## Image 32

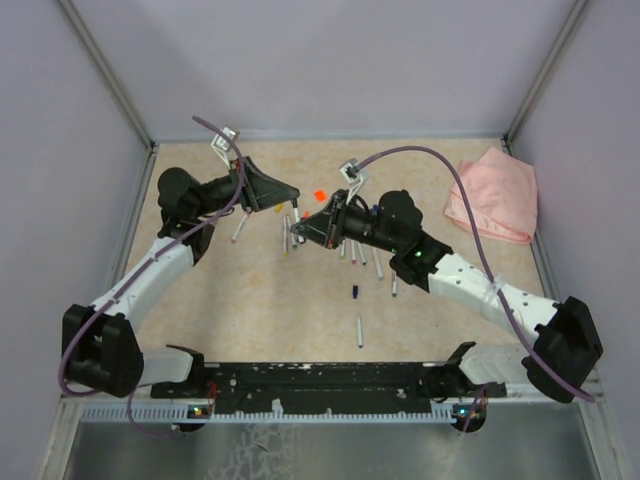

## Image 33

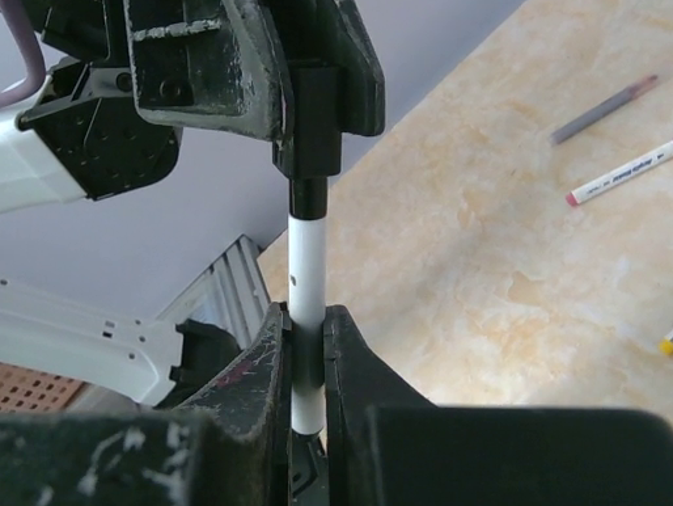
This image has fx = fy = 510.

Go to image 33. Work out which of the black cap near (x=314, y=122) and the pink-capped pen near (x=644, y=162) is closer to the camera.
The black cap.

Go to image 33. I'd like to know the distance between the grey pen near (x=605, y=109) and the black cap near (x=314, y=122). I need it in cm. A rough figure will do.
About 48 centimetres.

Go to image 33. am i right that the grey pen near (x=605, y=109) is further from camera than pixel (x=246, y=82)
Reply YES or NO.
YES.

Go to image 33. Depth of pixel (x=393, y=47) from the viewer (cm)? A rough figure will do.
About 69 centimetres.

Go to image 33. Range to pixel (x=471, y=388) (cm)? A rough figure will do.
About 44 centimetres.

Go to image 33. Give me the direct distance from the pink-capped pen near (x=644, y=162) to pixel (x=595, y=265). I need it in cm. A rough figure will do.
About 10 centimetres.

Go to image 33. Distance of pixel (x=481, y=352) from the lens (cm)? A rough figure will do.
About 45 centimetres.

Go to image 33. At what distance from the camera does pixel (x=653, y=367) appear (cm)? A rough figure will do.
About 36 centimetres.

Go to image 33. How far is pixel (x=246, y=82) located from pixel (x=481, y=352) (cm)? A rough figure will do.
About 39 centimetres.

